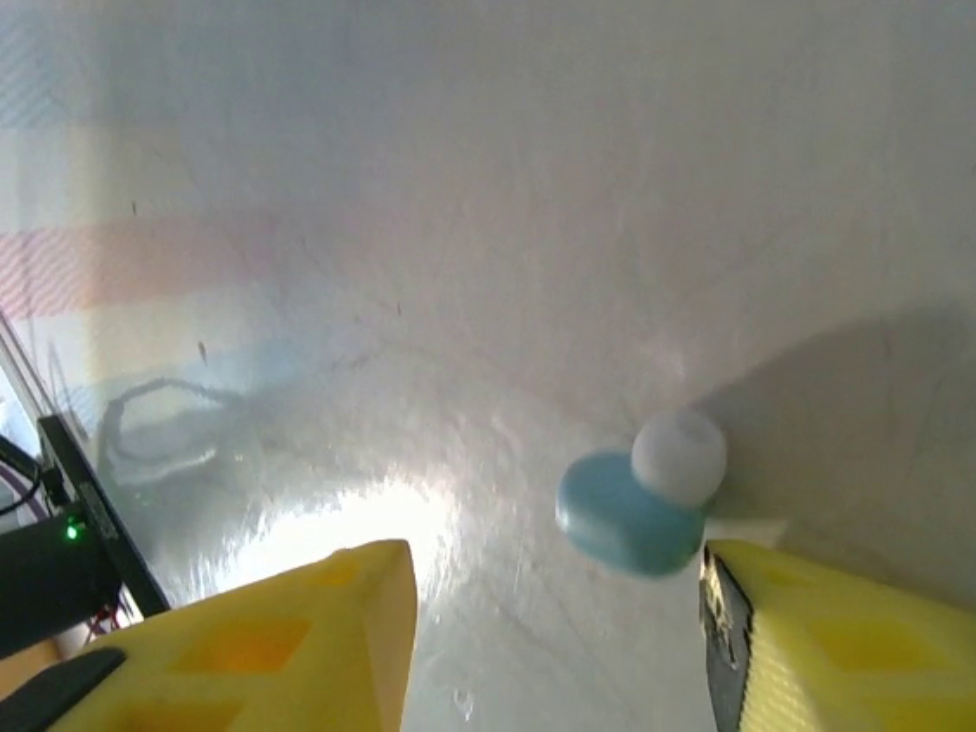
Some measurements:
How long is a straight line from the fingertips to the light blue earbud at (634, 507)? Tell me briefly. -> About 0.015 meters.
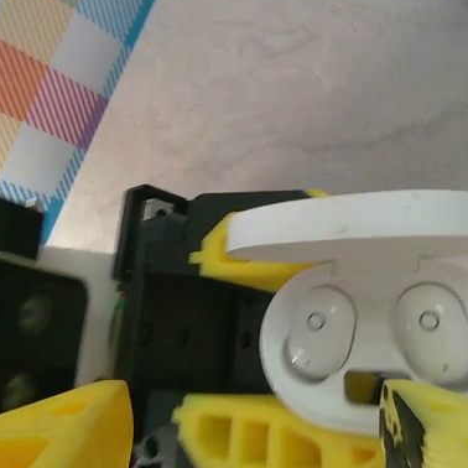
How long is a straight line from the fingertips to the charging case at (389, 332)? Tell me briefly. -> About 0.037 meters.
